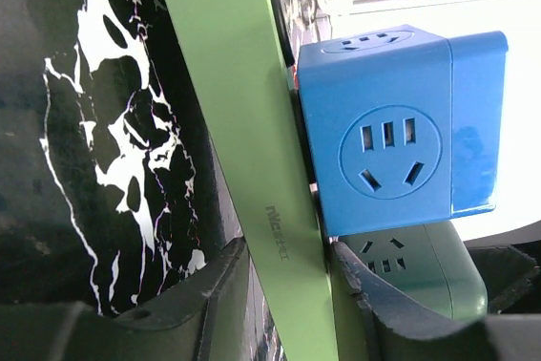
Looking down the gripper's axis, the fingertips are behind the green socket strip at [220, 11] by 23 mm.
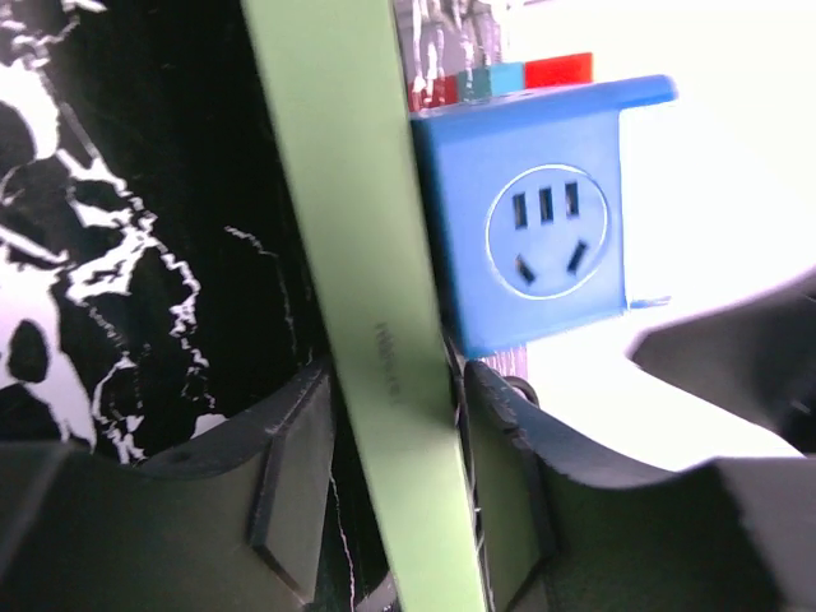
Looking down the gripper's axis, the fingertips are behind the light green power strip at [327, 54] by 31 mm.
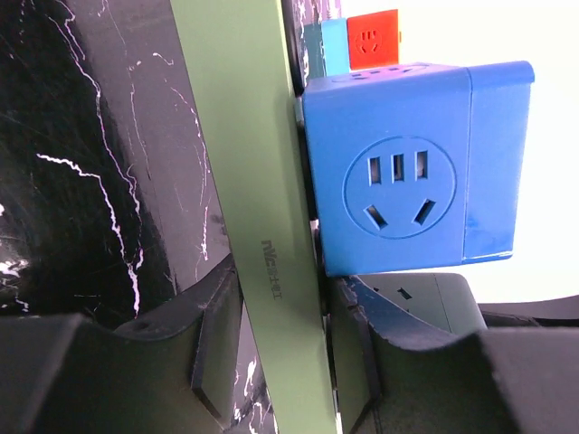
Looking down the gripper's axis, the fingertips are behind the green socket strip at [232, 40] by 15 mm.
